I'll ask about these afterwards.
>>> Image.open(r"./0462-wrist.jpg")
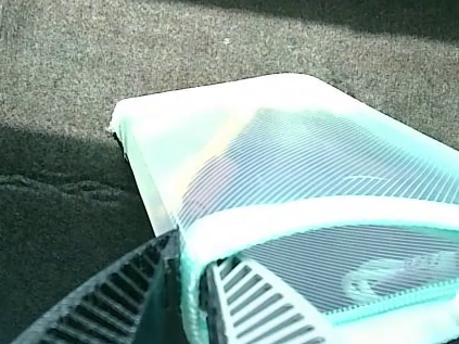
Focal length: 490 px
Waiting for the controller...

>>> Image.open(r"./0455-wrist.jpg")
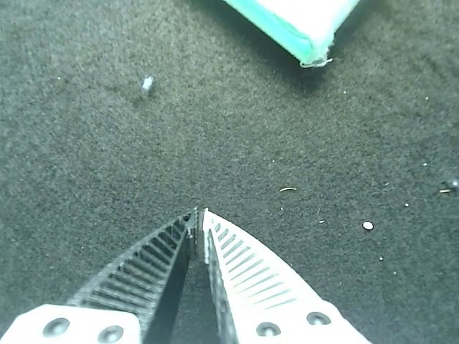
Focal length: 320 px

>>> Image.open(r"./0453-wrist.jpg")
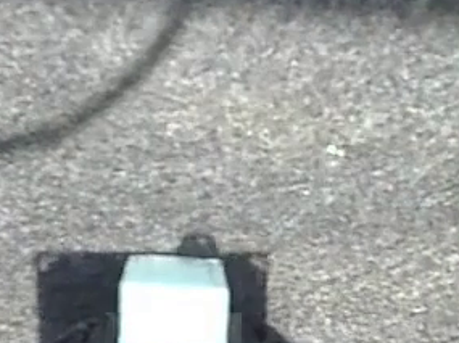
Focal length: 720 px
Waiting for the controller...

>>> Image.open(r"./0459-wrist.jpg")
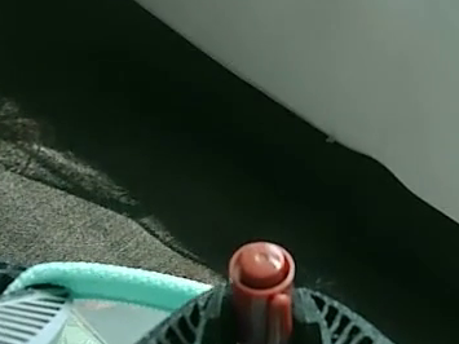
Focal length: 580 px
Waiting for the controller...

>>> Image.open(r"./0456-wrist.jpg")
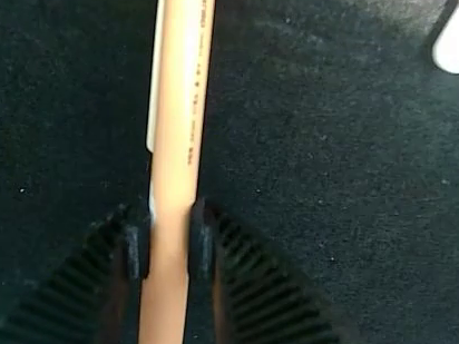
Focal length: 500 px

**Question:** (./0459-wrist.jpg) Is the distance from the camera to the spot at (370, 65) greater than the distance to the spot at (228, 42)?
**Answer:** No.

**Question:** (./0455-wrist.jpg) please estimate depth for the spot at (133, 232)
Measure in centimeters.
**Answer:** 17.3 centimetres.

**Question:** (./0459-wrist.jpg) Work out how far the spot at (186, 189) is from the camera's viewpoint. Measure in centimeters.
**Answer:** 52.1 centimetres.

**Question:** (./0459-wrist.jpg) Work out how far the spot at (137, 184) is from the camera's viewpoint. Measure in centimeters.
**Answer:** 52.2 centimetres.

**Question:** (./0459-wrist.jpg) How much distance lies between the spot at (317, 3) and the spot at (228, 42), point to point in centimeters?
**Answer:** 13.9 centimetres.

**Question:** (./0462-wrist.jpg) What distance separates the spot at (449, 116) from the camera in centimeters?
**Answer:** 27.6 centimetres.

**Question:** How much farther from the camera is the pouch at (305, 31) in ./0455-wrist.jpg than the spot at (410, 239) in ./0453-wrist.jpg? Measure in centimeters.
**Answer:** 3.7 centimetres.

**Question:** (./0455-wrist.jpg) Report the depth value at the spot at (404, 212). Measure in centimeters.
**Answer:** 16.1 centimetres.

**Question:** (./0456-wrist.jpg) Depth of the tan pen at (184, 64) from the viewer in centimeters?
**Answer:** 11.8 centimetres.

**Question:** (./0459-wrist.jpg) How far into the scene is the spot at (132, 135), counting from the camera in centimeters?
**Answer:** 56.4 centimetres.

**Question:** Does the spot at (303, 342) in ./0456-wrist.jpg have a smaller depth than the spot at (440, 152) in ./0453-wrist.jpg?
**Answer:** Yes.

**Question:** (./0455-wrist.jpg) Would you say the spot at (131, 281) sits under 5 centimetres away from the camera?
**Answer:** No.

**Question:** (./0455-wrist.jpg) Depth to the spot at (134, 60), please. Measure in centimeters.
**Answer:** 18.3 centimetres.

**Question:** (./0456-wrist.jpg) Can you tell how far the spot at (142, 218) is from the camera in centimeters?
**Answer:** 12.5 centimetres.

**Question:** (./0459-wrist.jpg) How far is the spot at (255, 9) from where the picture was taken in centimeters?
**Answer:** 59.7 centimetres.

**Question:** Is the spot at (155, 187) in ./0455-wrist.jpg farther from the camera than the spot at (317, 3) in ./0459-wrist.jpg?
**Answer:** No.

